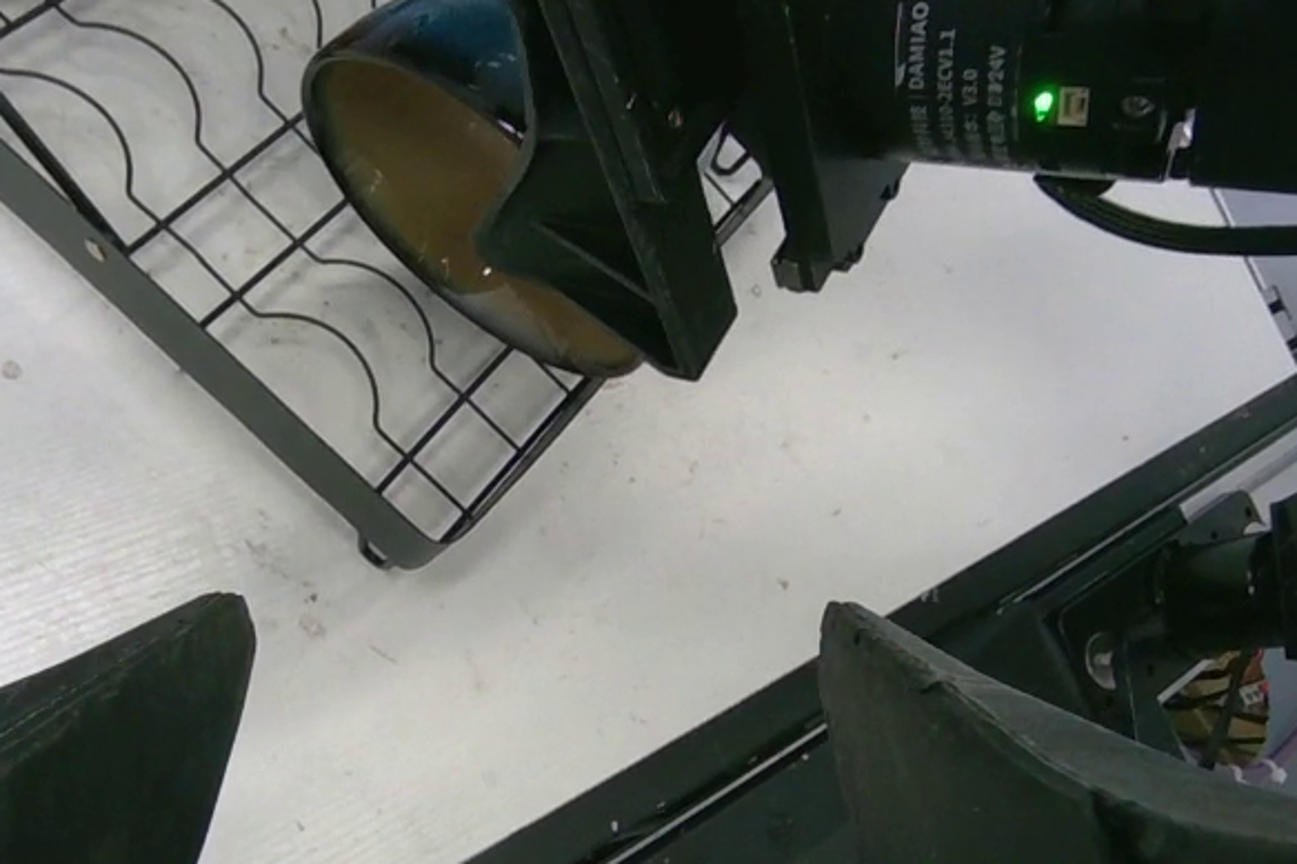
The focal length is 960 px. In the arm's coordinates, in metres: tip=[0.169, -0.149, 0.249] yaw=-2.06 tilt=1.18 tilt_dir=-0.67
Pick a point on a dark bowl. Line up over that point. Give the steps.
Dark bowl: at (416, 78)
Where the gripper would land: (304, 698)
Gap right in the image ~ -0.011 m (as if seen from straight overhead; perspective puts the point's pixel right of the landing spot)
Gap up in the image ~ 0.134 m
Image right, in the arm's axes = (cos(yaw), sin(yaw)) = (cos(-2.06), sin(-2.06)) = (-0.470, -0.883)
Image up, in the arm's axes = (-sin(yaw), cos(yaw)) = (0.883, -0.470)
Move = gap right * image right + gap up * image up = -0.011 * (-0.470, -0.883) + 0.134 * (0.883, -0.470) = (0.123, -0.053) m
Target = tip + move = (0.169, -0.149) + (0.123, -0.053) = (0.292, -0.202) m
Distance to move = sqrt(0.123**2 + (-0.053)**2) = 0.134 m
Lined up before moving (within 0.02 m)? 0.134 >= 0.02, so no
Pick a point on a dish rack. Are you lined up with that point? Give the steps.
Dish rack: at (89, 74)
Where the gripper would land: (304, 698)
Gap right in the image ~ -0.105 m
Gap up in the image ~ 0.243 m
Image right, in the arm's axes = (cos(yaw), sin(yaw)) = (cos(-2.06), sin(-2.06)) = (-0.470, -0.883)
Image up, in the arm's axes = (-sin(yaw), cos(yaw)) = (0.883, -0.470)
Move = gap right * image right + gap up * image up = -0.105 * (-0.470, -0.883) + 0.243 * (0.883, -0.470) = (0.264, -0.021) m
Target = tip + move = (0.169, -0.149) + (0.264, -0.021) = (0.433, -0.170) m
Distance to move = sqrt(0.264**2 + (-0.021)**2) = 0.265 m
Lined up (within 0.02 m)? 0.265 >= 0.02, so no
